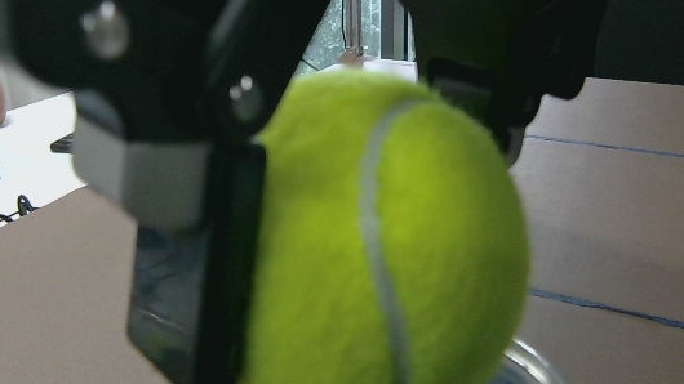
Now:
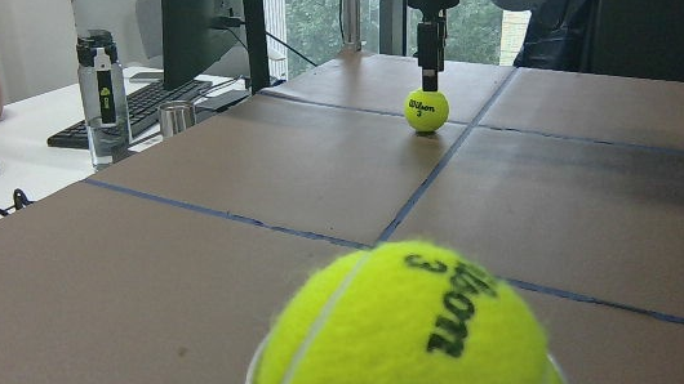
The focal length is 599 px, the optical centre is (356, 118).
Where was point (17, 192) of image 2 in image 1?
[21, 198]
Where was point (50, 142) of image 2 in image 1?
[53, 148]
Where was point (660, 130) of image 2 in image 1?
[662, 134]
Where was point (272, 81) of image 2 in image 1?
hidden
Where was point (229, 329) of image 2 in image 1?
hidden
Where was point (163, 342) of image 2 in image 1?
hidden
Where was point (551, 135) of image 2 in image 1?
[553, 139]
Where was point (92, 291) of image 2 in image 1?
[96, 298]
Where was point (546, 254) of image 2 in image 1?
[549, 259]
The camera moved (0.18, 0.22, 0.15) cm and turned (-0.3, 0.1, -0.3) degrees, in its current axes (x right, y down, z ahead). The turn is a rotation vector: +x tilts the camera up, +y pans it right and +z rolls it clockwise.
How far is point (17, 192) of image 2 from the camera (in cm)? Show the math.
Same point in image 1: (21, 198)
Lens distortion: small
Without the rotation = (21, 198) rotated by (0.3, -0.1, 0.3) degrees = (19, 193)
Shift in x = 19 - 17 = 2 px, too small to triangulate
Depth by eye ≈ 76.1 cm
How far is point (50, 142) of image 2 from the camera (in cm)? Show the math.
Same point in image 1: (53, 148)
Lens distortion: small
Without the rotation = (53, 148) rotated by (0.3, -0.1, 0.3) degrees = (52, 143)
Shift in x = 52 - 50 = 2 px, too small to triangulate
Depth by eye ≈ 114.4 cm
